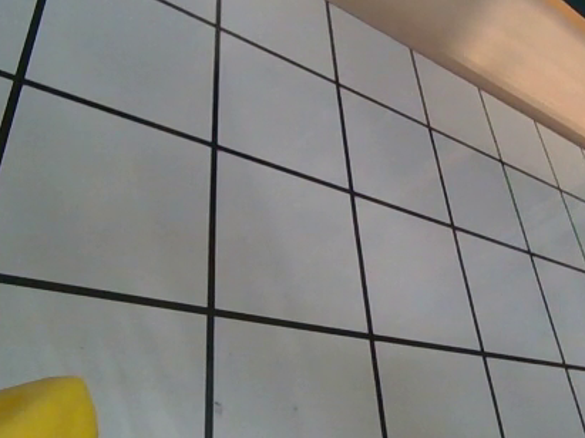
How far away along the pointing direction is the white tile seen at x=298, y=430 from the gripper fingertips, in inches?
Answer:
~4.8 inches
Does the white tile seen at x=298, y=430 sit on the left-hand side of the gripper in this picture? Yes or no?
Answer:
yes
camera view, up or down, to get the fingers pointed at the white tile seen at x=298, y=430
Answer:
down
